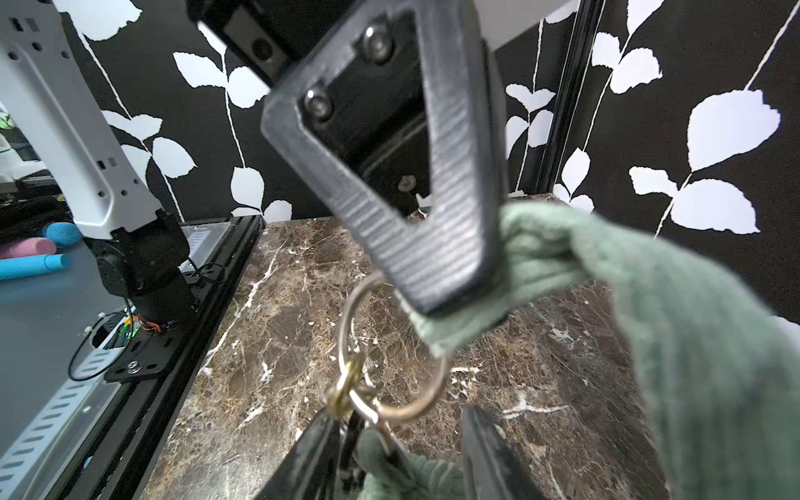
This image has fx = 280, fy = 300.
Sideways distance, fingertips to the gold clasp at (346, 385)?
left: 14 mm
Vertically, in the gripper's view, how far is the gold clasp at (346, 385) from the jaws' center line?
up: 23 mm
For this image, determine the depth of the gold clasp at (346, 385).
approximately 78 mm
